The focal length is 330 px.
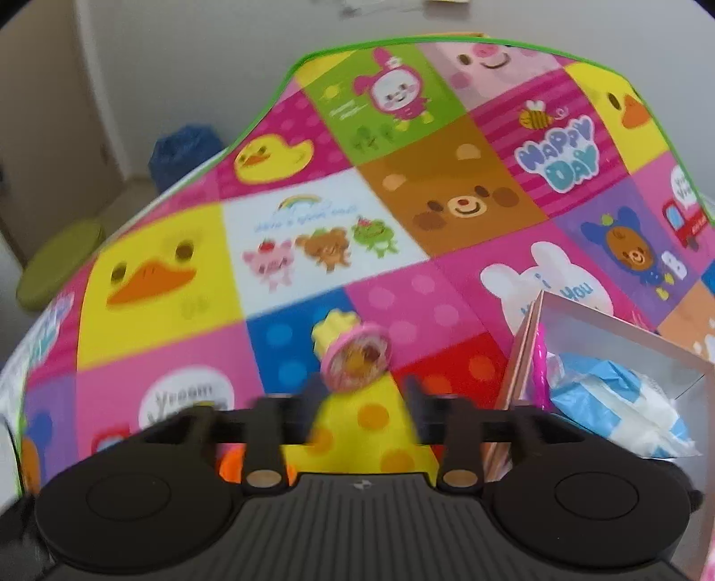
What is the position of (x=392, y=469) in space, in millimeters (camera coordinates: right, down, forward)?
(20, 114, 205)

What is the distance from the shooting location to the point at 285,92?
48.4 cm

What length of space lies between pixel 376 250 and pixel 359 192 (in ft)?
0.380

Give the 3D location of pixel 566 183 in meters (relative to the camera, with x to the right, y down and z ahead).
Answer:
(0.297, -0.172, 0.398)

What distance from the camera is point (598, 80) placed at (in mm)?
346

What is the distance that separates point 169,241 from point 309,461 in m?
0.295

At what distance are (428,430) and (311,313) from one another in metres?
0.212

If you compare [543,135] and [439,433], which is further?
[543,135]

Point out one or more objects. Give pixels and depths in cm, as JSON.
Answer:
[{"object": "pink box", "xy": [523, 358], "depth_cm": 19.6}]

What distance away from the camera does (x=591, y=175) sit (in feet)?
1.266

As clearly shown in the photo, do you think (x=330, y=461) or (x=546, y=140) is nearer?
(x=330, y=461)

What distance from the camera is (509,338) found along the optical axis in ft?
0.895

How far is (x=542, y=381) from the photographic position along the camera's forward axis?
0.187 meters

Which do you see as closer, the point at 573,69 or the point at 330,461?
the point at 330,461

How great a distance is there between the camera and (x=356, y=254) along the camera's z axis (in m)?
0.343

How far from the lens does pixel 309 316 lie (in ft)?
0.956

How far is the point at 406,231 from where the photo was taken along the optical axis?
0.370m

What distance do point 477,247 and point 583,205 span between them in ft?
0.689
